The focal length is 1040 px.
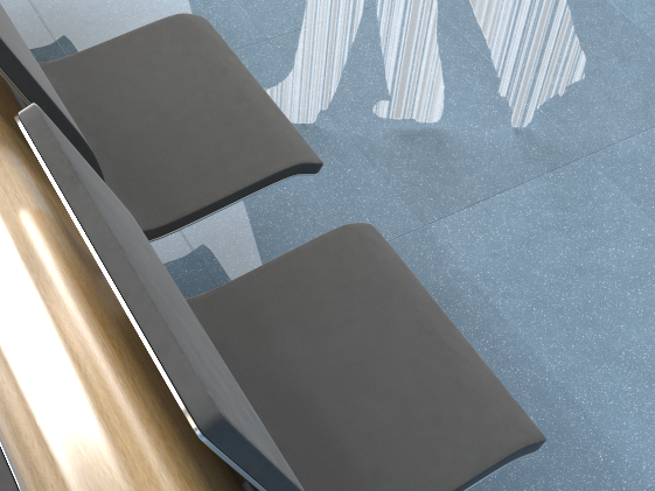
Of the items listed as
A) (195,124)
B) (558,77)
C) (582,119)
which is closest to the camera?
(195,124)

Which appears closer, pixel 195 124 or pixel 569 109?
pixel 195 124

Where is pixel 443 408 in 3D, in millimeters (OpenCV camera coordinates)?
(173, 244, 1567)

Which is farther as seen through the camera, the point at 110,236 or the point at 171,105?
the point at 171,105

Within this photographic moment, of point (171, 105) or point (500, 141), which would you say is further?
point (500, 141)

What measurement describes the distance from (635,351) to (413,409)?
0.79 metres

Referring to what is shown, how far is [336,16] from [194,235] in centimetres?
58

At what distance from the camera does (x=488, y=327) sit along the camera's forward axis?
2.18 metres

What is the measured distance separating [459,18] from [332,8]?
700 millimetres

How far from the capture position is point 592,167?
2.51 m

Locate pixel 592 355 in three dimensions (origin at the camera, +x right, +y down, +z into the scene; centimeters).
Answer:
(55, 23, 215)

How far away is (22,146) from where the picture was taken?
1.46 metres

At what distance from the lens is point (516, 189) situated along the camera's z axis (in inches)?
96.1

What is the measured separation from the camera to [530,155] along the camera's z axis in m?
2.52

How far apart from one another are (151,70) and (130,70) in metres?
0.04

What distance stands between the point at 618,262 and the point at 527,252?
0.68ft

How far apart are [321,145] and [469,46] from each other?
0.58m

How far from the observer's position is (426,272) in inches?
88.9

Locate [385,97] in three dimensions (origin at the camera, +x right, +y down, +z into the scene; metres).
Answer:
(0.14, -0.36, 2.48)

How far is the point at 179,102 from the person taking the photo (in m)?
1.97

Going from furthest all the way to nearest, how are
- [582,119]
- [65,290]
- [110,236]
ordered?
[582,119] → [65,290] → [110,236]

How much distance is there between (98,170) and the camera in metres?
1.61

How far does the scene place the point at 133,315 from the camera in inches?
41.6
